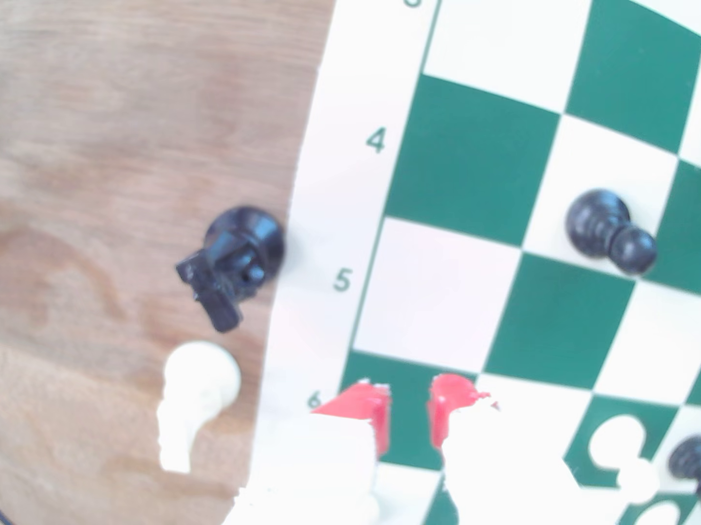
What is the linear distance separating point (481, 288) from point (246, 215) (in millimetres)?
63

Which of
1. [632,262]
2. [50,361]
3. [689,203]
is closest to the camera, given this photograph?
[632,262]

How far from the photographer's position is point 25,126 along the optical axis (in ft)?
0.471

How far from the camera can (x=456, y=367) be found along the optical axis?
0.163 meters

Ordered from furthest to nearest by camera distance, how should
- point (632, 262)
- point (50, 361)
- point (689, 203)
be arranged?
point (50, 361), point (689, 203), point (632, 262)

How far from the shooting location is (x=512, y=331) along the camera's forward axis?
0.159 metres

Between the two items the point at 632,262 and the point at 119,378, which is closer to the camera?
the point at 632,262

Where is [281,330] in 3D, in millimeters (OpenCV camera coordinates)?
(-19, 18, 161)

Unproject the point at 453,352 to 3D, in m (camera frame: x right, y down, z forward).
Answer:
(0.028, 0.025, 0.161)

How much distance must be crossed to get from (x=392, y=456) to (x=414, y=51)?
11.6 centimetres

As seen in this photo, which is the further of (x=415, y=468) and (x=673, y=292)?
(x=415, y=468)

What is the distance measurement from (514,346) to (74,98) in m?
0.140

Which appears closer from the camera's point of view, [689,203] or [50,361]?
[689,203]

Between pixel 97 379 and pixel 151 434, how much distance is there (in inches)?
0.98

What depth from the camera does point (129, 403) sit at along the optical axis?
0.172m

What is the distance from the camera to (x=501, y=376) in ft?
0.537

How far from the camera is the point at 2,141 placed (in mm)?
145

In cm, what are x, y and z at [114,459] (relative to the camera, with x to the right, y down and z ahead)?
(-8.2, 6.7, 18.0)

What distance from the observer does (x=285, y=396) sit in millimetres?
168

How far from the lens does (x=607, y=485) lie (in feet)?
0.584

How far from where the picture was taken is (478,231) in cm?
14.9

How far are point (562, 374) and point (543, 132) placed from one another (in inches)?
2.78

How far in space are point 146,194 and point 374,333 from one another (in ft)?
0.235
